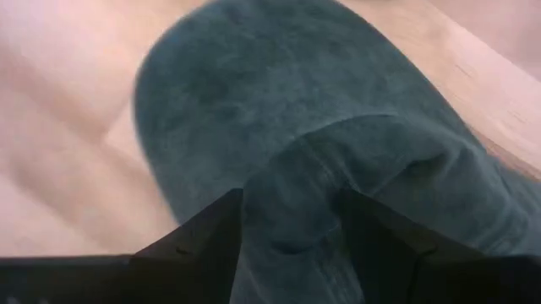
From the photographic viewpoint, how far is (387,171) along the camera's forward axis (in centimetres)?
12.5

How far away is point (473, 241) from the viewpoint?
13.0 cm

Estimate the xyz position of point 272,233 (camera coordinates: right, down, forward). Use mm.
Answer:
(1, 36, 125)

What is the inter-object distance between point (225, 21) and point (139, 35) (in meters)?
0.061

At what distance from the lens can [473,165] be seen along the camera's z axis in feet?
0.429

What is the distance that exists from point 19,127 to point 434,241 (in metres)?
0.220

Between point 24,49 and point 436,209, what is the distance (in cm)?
24.8

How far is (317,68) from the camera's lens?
13.8 cm

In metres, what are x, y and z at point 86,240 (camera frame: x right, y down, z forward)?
(-0.111, 0.052, 0.164)

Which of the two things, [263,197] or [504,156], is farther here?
[504,156]

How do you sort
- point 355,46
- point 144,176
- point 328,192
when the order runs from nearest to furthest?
point 328,192
point 355,46
point 144,176

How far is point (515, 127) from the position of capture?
6.27 inches

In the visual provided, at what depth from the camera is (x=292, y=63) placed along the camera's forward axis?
138 millimetres

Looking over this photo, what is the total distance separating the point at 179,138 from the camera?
14.0 centimetres

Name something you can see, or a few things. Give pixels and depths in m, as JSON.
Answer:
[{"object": "crown", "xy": [292, 181], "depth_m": 0.125}]

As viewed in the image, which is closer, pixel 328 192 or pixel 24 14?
pixel 328 192

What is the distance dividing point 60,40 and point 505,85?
0.268 meters

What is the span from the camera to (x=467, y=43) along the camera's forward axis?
0.527 ft
